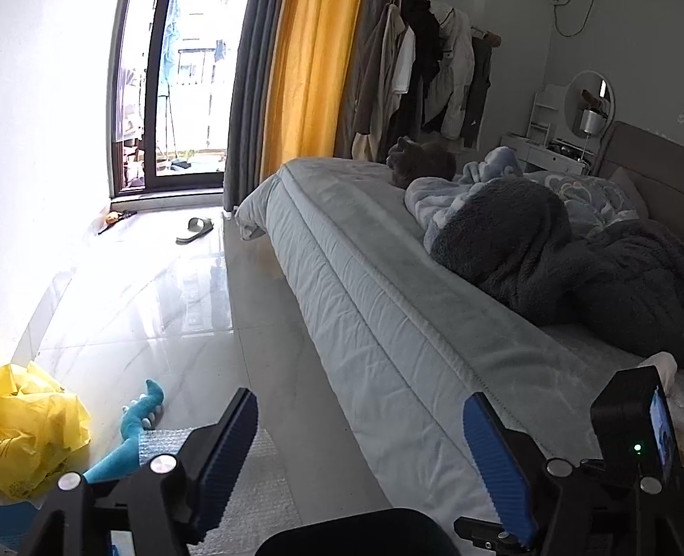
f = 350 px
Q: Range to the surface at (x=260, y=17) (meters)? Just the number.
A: 1.376
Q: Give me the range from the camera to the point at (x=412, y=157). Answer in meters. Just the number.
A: 0.934
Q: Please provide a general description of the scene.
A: The photo shows a bedroom with a large bed covered in grey bedding and rumpled blankets. Garments hang beside a yellow curtain, and bright daylight enters through a glass door. A yellow bag and a teal object lie on the floor near the black gripper in the foreground.
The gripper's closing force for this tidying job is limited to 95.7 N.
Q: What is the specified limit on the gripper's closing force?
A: 95.7 N
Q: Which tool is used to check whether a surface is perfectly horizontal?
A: A spirit level
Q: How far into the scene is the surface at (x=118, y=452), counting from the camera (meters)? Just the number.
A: 0.544
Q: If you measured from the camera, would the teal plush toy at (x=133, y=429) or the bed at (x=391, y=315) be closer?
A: bed
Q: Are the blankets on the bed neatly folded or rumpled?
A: The blankets on the bed are rumpled.
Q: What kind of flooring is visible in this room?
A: The floor is covered with glossy, light-coloured tiles.
